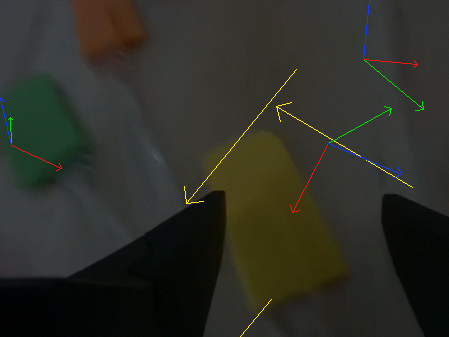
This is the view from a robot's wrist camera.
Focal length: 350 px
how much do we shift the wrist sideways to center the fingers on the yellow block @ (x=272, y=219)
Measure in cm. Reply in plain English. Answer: I need to move sideways to line up with the yellow block @ (x=272, y=219), and the move is 1.0 cm to the left.
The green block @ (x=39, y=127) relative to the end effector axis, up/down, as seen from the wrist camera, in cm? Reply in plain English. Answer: For the arm to point straight at the green block @ (x=39, y=127), its up/down shift in the gripper's own frame is 1.1 cm up.
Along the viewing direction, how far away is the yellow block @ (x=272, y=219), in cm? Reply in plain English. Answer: Seen from the camera, the yellow block @ (x=272, y=219) lies at a depth of 11.6 cm.
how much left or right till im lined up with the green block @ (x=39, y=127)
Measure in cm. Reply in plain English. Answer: Lining my fingers up with the green block @ (x=39, y=127) takes a sideways move of 11.2 cm to the left.
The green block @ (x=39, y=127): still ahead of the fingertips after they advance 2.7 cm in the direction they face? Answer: yes
